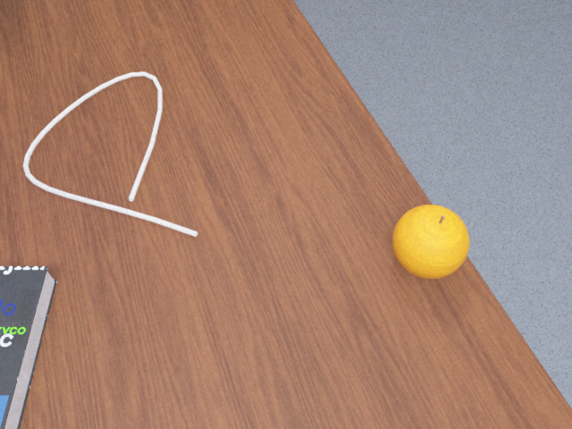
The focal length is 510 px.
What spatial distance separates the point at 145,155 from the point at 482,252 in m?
1.027

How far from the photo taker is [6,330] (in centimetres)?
40.8

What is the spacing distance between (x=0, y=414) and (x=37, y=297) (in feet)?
0.306

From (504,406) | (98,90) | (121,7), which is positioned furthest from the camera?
(121,7)

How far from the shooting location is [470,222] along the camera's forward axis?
136.8 centimetres

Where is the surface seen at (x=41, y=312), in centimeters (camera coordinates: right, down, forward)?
(-20.8, 8.3, 43.3)

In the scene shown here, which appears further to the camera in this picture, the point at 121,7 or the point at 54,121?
the point at 121,7

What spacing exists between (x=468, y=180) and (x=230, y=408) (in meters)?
1.213

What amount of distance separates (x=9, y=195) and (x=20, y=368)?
198mm

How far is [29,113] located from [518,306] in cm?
113.0

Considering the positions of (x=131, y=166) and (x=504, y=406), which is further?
(x=131, y=166)

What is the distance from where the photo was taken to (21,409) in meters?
0.398

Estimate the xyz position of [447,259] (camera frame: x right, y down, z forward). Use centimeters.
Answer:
(13.8, 3.9, 43.5)

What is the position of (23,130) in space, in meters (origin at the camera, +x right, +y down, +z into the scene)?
(-0.290, -0.093, 0.562)

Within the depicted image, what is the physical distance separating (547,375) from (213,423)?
0.925 feet

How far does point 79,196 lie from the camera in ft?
1.672

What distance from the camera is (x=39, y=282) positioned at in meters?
0.432

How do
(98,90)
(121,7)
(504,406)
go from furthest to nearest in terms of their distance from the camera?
1. (121,7)
2. (98,90)
3. (504,406)

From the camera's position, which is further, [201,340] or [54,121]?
[54,121]

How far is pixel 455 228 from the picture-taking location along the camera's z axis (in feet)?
1.440

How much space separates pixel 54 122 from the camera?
565 millimetres

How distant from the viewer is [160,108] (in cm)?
58.2

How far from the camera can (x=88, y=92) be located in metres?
0.592
